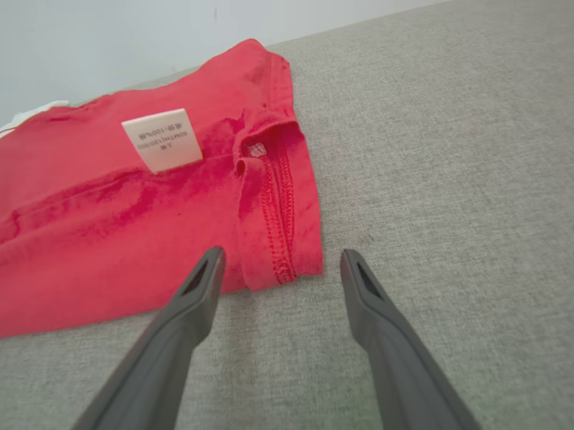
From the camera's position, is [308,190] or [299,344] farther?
[308,190]

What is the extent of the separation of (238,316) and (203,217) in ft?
0.165

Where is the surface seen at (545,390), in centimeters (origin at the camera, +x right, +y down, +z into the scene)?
(7.8, 5.3, 8.5)

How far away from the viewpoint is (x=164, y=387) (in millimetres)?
62

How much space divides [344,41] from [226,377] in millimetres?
291

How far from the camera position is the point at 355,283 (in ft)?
0.288

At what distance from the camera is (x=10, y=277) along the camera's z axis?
0.141 m

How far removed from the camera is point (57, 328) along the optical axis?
13.0cm

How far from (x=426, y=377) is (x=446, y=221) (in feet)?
0.260

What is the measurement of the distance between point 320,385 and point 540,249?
0.316ft

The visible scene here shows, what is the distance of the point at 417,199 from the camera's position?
0.436 ft

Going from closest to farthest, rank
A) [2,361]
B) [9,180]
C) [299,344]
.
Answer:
1. [299,344]
2. [2,361]
3. [9,180]

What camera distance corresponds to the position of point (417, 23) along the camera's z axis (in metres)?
0.272

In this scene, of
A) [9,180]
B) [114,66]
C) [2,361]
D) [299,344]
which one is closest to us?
[299,344]

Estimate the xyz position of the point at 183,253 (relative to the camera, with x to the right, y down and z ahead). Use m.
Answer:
(-0.046, 0.017, 0.129)

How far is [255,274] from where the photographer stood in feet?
0.376

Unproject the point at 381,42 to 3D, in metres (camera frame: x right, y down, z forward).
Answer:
(0.083, -0.151, 0.253)

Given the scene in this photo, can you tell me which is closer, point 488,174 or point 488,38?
point 488,174

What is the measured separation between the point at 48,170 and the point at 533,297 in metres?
0.270

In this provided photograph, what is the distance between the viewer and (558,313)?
0.097m

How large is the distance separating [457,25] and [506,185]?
20.1 centimetres

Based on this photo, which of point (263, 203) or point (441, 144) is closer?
point (263, 203)

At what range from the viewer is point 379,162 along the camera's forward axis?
5.94 inches
